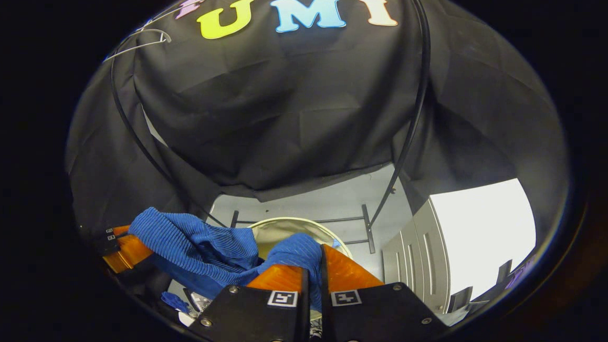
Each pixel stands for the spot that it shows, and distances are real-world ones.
> I want to know how far pixel [337, 137] is from pixel [310, 217].
22.7in
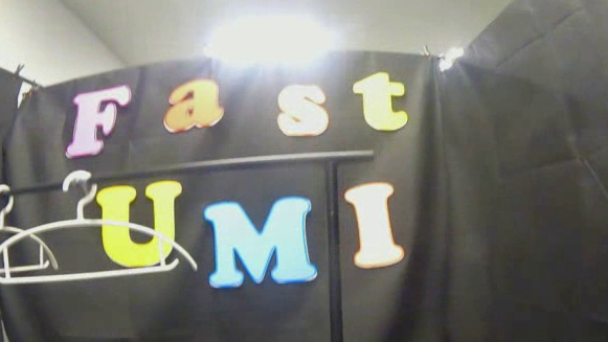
> I want to know how far pixel [318, 2] is from pixel [269, 137].
84.7in
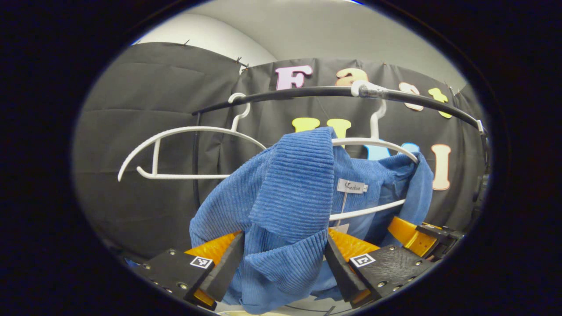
> I want to know how far pixel [293, 58] is from pixel [217, 84].
93.8in
